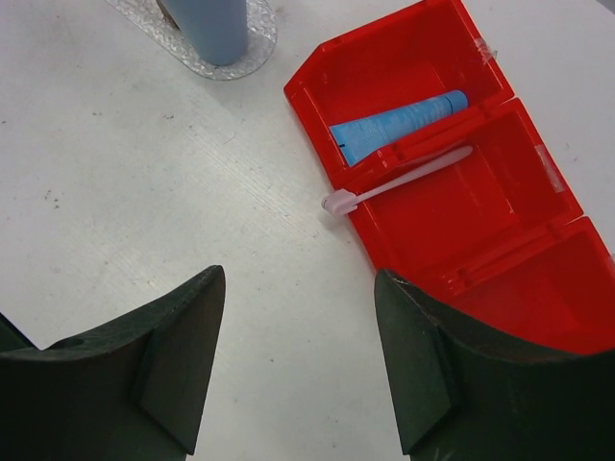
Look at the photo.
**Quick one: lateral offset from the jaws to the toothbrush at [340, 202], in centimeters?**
3.5 cm right.

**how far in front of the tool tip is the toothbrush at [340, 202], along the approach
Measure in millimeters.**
158 mm.

